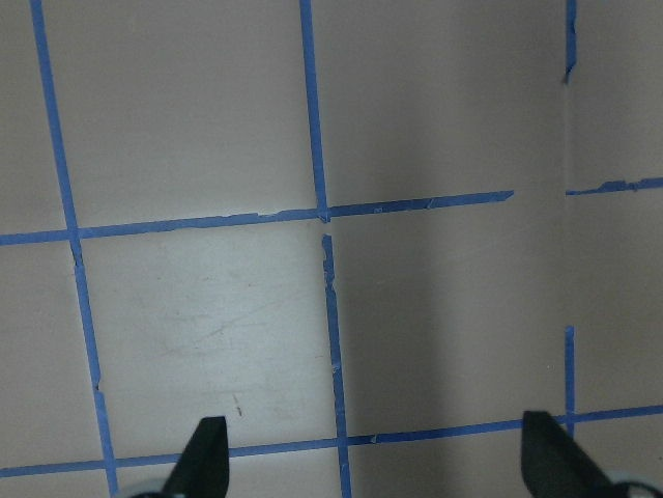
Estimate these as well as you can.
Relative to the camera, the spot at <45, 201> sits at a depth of 45.6 centimeters.
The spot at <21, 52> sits 43.5 centimeters from the camera.
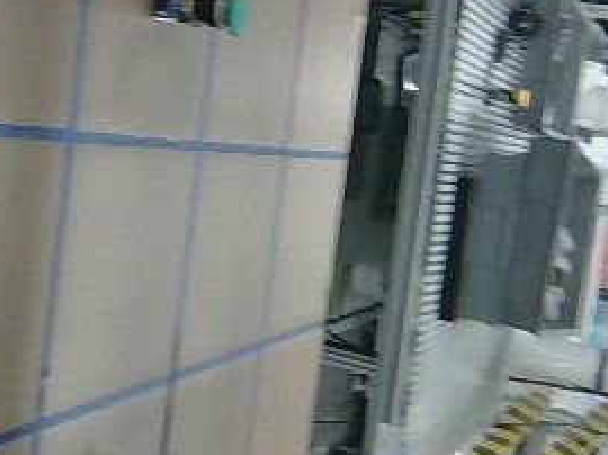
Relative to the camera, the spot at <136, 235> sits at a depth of 96.2 centimeters.
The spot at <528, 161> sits 230.2 centimeters from the camera.
